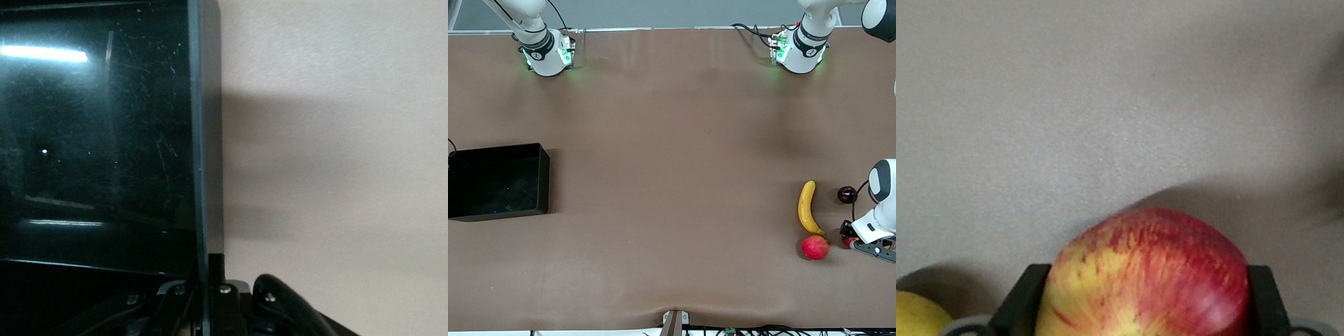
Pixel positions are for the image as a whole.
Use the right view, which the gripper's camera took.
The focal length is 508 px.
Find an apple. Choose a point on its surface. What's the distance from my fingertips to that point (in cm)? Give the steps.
Where the fingertips would meet: pixel (1148, 307), depth: about 16.4 cm
Apple: pixel (1139, 318), depth: about 12.9 cm
Forward = object depth - fingertip depth = 12.9 - 16.4 = -3.5 cm
Right of the fingertips: about 0.0 cm
Down from the fingertips: about -1.0 cm
Distance = sqrt(forward^2 + right^2 + down^2) = sqrt((-3.5)^2 + 0.0^2 + (-1.0)^2) = 3.6 cm
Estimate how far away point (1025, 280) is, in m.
0.146
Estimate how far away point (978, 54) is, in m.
0.202
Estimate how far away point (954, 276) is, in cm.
20.5
